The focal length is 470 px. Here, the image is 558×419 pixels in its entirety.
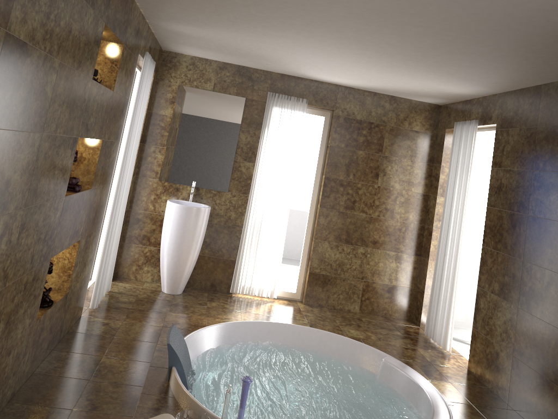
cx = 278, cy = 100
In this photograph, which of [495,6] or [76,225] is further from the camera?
[76,225]

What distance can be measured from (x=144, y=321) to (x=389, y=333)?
2449 mm

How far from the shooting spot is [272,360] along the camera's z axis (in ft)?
11.1

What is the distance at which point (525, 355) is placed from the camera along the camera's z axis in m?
3.49

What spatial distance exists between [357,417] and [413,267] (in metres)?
2.78

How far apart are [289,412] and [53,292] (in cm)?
173

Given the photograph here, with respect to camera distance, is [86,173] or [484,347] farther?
[484,347]

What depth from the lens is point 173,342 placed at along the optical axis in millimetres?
2861

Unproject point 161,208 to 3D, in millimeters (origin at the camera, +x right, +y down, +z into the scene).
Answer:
(-1285, 1165, 5129)

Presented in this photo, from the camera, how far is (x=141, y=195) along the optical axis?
5119 millimetres

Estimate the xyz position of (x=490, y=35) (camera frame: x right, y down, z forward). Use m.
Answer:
(1.32, -0.41, 2.95)

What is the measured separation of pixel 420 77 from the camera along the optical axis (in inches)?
175

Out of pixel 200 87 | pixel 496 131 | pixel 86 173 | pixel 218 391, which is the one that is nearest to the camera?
pixel 218 391

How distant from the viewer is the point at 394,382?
131 inches

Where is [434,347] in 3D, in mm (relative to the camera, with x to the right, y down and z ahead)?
(1513, 2391, 4579)

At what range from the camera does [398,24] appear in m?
3.07

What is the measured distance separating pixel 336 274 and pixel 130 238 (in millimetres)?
2300

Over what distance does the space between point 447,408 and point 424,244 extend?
8.65 ft

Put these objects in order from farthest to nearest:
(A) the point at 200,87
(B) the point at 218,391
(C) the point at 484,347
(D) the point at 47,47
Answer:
1. (A) the point at 200,87
2. (C) the point at 484,347
3. (B) the point at 218,391
4. (D) the point at 47,47

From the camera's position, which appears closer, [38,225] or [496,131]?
[38,225]

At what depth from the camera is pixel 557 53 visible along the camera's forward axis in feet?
10.1

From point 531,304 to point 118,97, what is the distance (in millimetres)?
3495

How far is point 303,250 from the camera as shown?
5.38m
